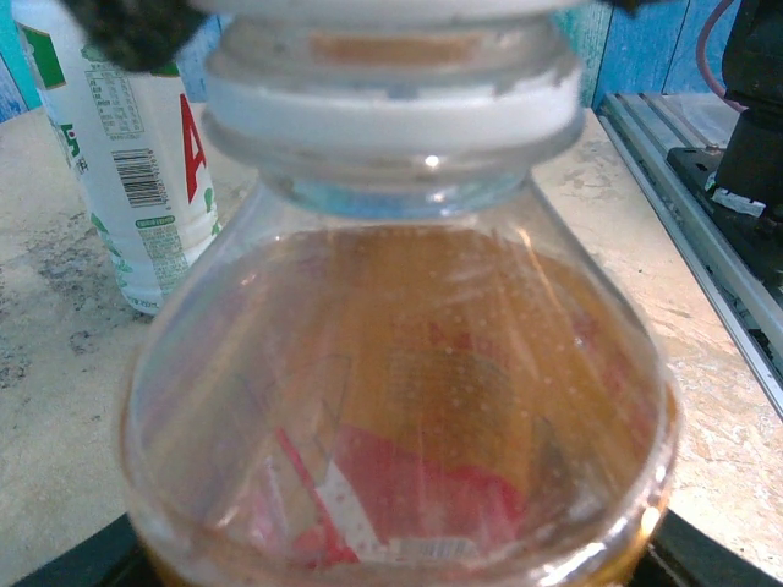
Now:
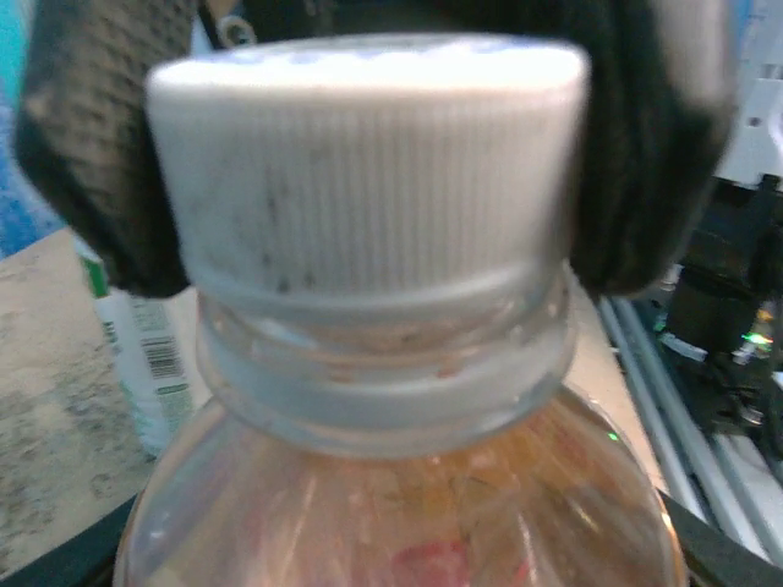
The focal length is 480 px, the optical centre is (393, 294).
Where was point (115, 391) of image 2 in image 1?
[95, 255]
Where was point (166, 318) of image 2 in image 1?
[142, 122]
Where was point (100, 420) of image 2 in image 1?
[79, 281]
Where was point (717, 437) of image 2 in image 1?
[782, 287]
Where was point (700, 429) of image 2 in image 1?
[762, 282]
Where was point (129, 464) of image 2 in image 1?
[113, 321]
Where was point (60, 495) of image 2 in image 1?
[35, 352]
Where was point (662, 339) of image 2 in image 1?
[712, 197]
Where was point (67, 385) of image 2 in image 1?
[40, 251]
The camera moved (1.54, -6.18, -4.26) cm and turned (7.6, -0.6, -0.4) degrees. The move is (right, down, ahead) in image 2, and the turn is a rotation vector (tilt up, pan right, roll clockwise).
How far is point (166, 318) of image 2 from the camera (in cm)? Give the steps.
Match in image 1: (142, 122)
Lens distortion: small
Without the rotation = (142, 122) rotated by (-7.6, 0.6, 0.4) degrees = (159, 190)
Disparity in y = 190 - 318 = -128 px
Pixels from centre = 190 - 294 = -104 px
Depth = (focal length * move down - pixels from centre * move ahead) / disparity = (480 * (-6.18) - (-104) * (-4.26)) / (-128) = (-2966.4 - 443.04) / (-128) = -3409.44 / (-128) = 26.6 cm
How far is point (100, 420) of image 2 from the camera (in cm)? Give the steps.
Match in image 1: (79, 281)
Lens distortion: small
Without the rotation = (79, 281) rotated by (-7.6, 0.6, 0.4) degrees = (84, 343)
Disparity in y = 343 - 420 = -77 px
Pixels from centre = 343 - 294 = 49 px
Depth = (focal length * move down - pixels from centre * move ahead) / disparity = (480 * (-6.18) - 49 * (-4.26)) / (-77) = (-2966.4 - (-208.74)) / (-77) = -2757.66 / (-77) = 35.8 cm
